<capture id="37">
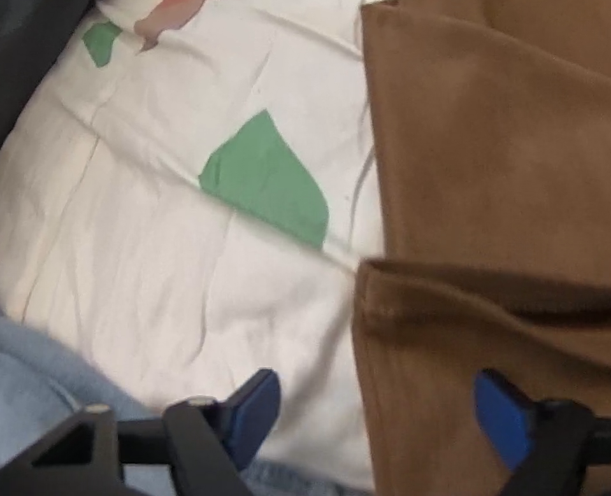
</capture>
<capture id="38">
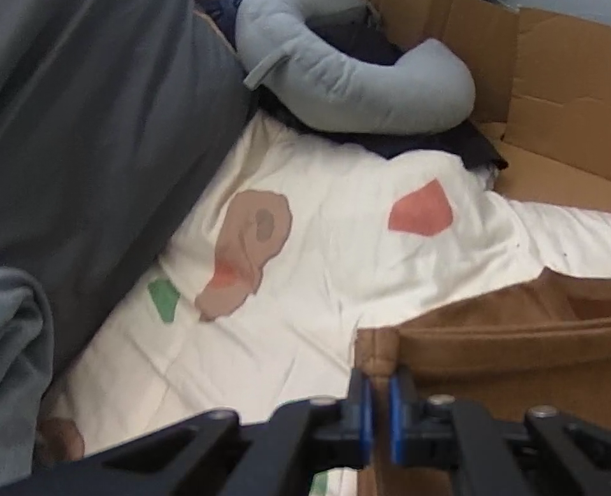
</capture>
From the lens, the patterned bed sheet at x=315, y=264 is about 45.0 centimetres away.
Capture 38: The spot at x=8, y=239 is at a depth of 35.3 centimetres.
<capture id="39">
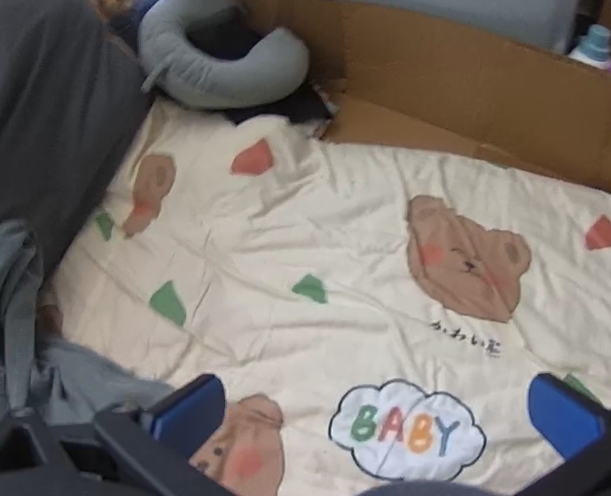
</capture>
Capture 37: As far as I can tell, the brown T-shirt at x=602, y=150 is 17.4 centimetres from the camera.
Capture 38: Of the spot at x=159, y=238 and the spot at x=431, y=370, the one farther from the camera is the spot at x=159, y=238.
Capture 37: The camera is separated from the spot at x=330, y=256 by 18.5 centimetres.
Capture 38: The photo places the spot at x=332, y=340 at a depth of 39.9 centimetres.
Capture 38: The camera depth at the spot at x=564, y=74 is 53.3 centimetres.
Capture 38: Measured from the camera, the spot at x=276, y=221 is 47.2 centimetres away.
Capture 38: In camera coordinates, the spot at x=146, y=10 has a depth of 40.3 centimetres.
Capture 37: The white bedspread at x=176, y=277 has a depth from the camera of 20.5 centimetres.
